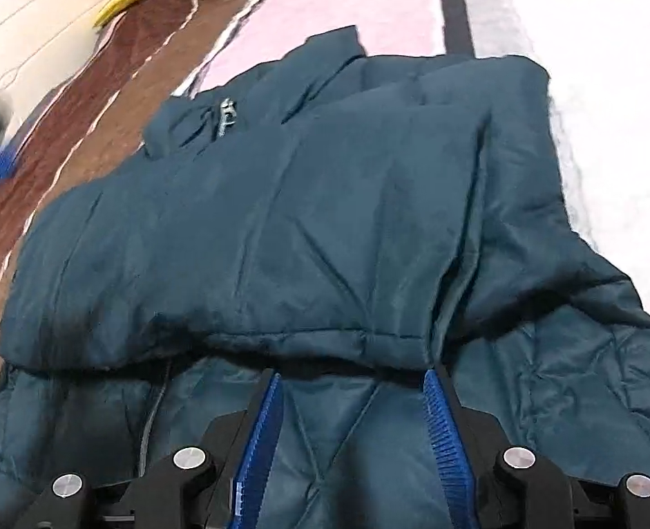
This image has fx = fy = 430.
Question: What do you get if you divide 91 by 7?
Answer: Dividing 91 by 7 gives 13.

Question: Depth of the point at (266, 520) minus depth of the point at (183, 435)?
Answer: -4.2cm

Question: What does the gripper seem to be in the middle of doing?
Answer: Apparently folding a jacket

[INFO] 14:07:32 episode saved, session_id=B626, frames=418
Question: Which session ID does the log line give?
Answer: The session ID in the log line is B626.

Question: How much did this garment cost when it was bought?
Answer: Can't tell from the photo

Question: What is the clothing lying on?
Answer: A striped blanket or bedspread

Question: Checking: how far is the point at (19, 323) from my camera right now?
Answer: 28.3cm

